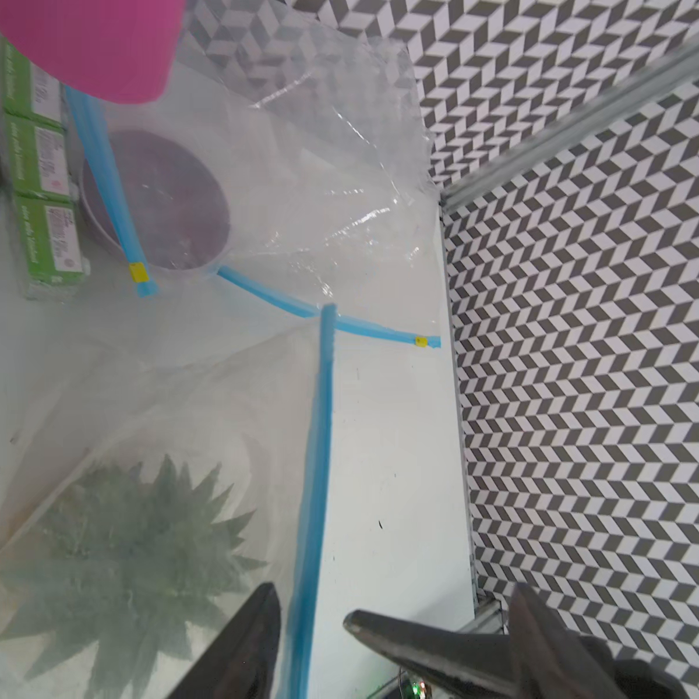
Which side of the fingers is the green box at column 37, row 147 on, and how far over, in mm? 226 mm to the left
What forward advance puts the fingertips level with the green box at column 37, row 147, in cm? 24.0 cm
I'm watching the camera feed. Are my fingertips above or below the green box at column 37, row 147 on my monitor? below
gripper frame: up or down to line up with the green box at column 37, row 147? up
